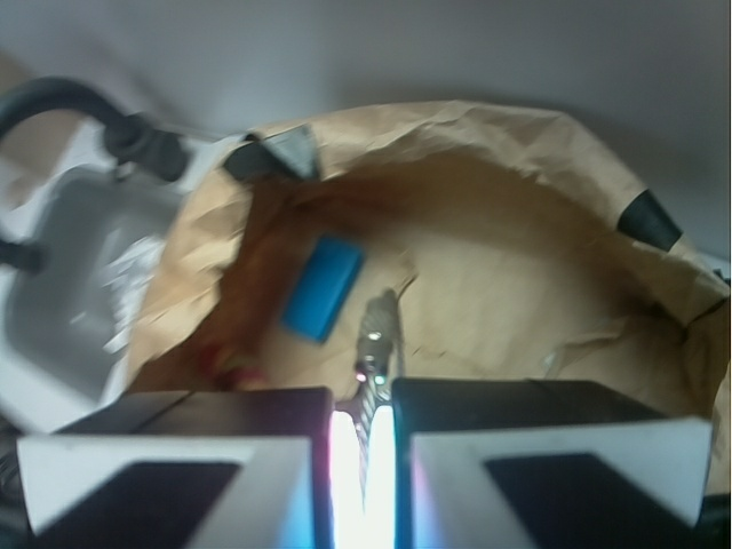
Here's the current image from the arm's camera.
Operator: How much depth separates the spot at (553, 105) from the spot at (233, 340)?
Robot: ~97 mm.
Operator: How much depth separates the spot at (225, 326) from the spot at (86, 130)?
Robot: ~103 mm.
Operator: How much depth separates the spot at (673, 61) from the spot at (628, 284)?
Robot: ~98 mm.
